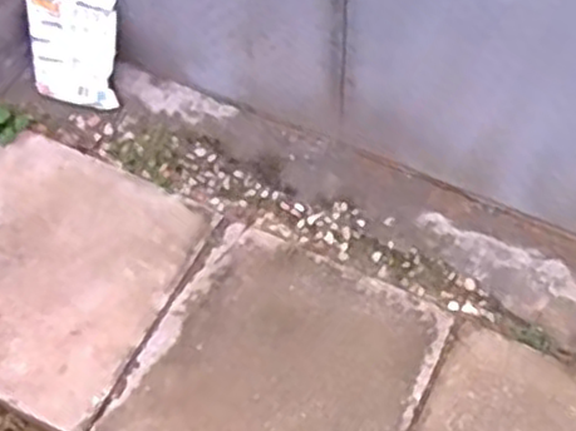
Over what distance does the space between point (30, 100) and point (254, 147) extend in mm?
497

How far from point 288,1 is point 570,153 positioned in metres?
0.580

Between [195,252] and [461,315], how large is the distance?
54.3 centimetres

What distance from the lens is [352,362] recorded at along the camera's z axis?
4.963 feet

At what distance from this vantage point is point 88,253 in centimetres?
167.0

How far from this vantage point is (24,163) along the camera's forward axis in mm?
1749

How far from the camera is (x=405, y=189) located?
5.389 ft

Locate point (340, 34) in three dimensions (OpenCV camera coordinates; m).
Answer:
(0.098, -0.329, 1.465)

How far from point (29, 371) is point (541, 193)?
1.017m

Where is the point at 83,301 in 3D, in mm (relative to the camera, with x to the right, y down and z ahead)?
(-392, 166, 1601)

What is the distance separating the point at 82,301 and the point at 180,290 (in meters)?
0.188

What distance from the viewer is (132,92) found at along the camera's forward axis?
1777mm

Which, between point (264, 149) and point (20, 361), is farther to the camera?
point (264, 149)

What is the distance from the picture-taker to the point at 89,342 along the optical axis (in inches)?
61.13

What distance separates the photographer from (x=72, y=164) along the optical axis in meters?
1.742

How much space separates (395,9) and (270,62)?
0.354 meters

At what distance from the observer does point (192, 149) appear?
69.06 inches

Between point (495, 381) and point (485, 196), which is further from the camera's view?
point (485, 196)

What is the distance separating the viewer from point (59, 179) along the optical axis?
172.9cm

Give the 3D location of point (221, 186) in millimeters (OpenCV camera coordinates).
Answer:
(-137, -62, 1718)

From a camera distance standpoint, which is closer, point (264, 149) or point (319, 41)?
point (319, 41)
